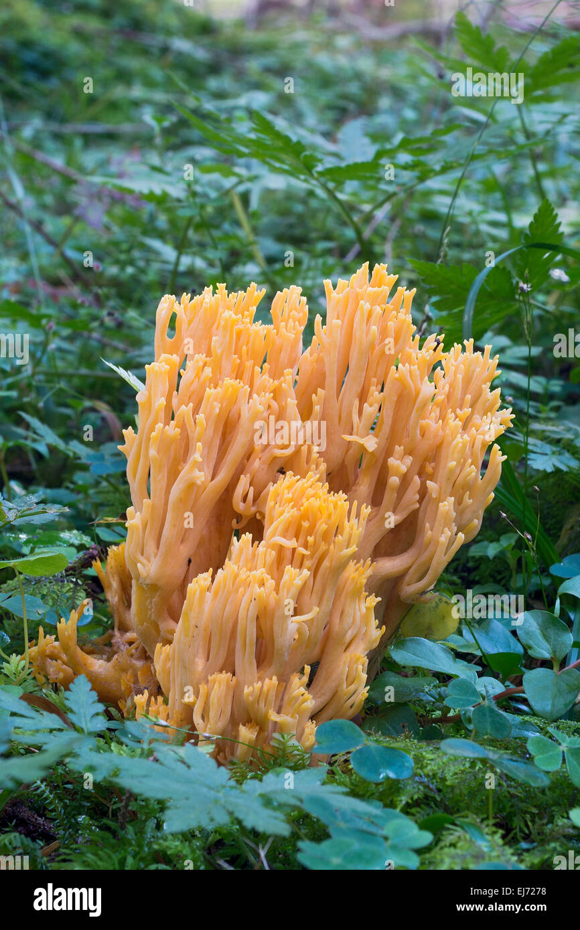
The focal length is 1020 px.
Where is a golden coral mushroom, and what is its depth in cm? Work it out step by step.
Location: (286, 507)
Edge pixels: (164, 722), (410, 291)
Span in pixels = √((410 - 164)² + (722 - 291)²) = 496 px
Actual span ≈ 14.2 cm
Distance from the camera = focal length · actual span / span in pixels = 1020 · 14.2 / 496 = 29.2 cm
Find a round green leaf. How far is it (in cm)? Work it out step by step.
Location: (430, 657)
Edge pixels: (392, 645), (476, 672)
Span in pixels = √((476 - 392)² + (672 - 645)²) = 88 px
Actual span ≈ 2.5 cm
Distance from the camera = focal length · actual span / span in pixels = 1020 · 2.5 / 88 = 29.0 cm
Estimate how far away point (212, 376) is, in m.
0.29
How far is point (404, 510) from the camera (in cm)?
29.5
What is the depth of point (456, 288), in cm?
36.8
